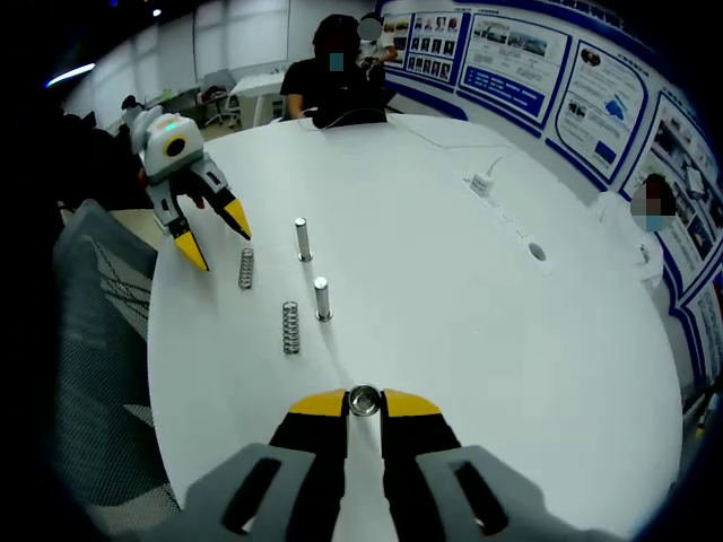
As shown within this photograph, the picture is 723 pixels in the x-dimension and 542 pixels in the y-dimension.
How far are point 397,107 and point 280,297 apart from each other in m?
3.780

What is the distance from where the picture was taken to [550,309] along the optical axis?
26.8 cm

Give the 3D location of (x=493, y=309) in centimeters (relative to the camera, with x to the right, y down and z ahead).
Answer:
(15.6, 3.7, 26.0)

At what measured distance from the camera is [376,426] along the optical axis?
0.588 feet

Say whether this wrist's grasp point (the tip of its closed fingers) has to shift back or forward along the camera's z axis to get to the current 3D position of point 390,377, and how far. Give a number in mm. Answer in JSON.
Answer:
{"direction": "forward", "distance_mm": 81}

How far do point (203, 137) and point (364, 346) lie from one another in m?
3.721

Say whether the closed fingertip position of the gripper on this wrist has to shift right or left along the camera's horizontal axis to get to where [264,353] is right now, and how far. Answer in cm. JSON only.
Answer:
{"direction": "left", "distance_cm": 10.0}

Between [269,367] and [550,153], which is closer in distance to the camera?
[269,367]

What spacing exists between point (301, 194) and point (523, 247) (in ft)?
1.244

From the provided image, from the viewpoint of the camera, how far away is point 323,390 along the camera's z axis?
195mm

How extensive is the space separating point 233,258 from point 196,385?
162 millimetres

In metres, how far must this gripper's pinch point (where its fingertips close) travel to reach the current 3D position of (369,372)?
0.086

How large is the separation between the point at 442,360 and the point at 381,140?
52.0 cm

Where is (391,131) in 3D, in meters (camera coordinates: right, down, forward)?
(0.073, -0.412, 0.570)

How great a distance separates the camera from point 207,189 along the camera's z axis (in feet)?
0.708

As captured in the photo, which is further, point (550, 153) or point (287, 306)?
point (550, 153)

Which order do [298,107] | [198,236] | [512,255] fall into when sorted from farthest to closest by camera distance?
[298,107] → [512,255] → [198,236]

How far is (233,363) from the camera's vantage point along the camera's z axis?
0.645 ft

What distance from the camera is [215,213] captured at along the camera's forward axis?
0.317 m

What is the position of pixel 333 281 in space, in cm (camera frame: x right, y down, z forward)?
(-3.5, 0.2, 26.3)

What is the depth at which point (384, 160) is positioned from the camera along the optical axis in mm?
449

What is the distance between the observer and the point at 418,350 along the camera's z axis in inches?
8.84

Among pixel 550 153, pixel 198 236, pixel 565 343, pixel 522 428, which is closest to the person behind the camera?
pixel 522 428

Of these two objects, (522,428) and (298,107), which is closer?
(522,428)

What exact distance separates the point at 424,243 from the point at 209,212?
338 millimetres

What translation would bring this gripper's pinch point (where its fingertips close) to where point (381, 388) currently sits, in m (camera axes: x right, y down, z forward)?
(0.011, 0.037, 0.074)

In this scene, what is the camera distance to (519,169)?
559mm
